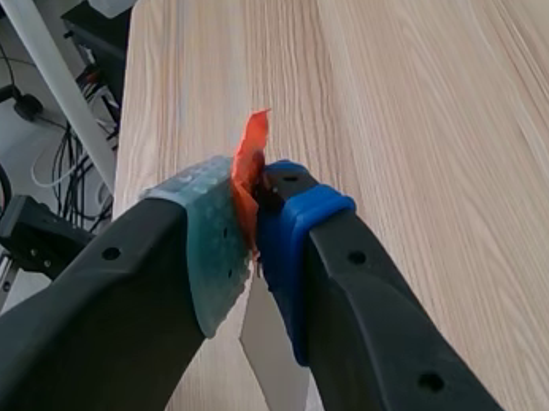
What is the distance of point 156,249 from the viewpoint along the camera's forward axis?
0.094 metres

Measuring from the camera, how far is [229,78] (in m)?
0.597

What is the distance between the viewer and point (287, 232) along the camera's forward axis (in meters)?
0.103

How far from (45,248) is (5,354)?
12.77 inches

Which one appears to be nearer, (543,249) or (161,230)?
(161,230)

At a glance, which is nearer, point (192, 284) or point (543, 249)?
point (192, 284)

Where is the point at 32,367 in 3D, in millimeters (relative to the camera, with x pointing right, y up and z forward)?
(-26, -17, 69)

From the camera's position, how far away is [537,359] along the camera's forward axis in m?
0.385

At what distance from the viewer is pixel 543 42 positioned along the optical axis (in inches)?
21.68

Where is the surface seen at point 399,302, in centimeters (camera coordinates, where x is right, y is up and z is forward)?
(1.6, -1.2, 7.9)

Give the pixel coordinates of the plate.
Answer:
(276,386)

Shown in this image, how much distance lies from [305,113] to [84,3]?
0.805 meters

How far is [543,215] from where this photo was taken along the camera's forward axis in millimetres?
444

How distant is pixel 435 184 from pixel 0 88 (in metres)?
1.692

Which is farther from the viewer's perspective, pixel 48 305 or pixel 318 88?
pixel 318 88

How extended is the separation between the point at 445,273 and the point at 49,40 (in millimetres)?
687

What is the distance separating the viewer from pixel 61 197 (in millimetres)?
1340

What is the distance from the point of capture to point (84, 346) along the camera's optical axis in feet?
0.253
